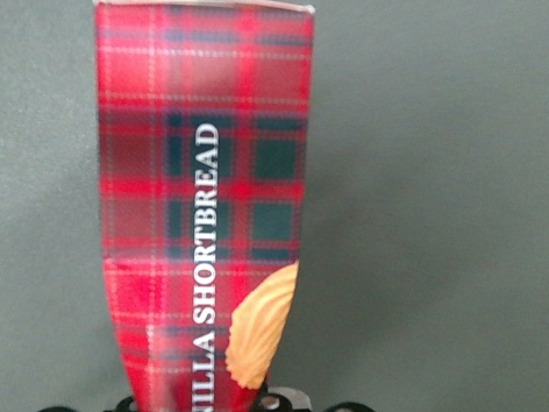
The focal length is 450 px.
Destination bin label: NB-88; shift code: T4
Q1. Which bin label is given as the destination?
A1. NB-88

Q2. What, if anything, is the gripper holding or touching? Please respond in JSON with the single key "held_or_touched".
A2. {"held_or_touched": "red tartan shortbread package"}

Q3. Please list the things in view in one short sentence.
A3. A red tartan package of shortbread, some black parts at the bottom edge, and a plain grey background are in view.

Q4. Say whether the tartan box near [204, 213] is located less than 70 millimeters from the camera that shot this. True or false?
A4. false

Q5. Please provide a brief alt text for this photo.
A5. Tartan vanilla shortbread package against grey

Q6. From the tartan box near [204, 213], how far is the point at [369, 127] in millimeters?
A6. Best guess: 143 millimeters.

